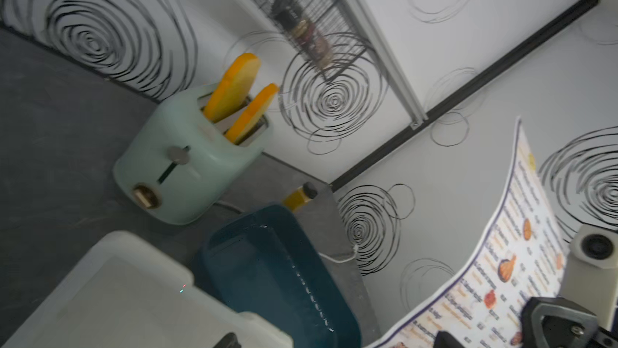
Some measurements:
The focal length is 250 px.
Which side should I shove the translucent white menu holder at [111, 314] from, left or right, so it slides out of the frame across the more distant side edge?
left

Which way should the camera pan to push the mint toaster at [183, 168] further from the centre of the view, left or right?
right

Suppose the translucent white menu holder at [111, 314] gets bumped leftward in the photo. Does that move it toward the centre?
no

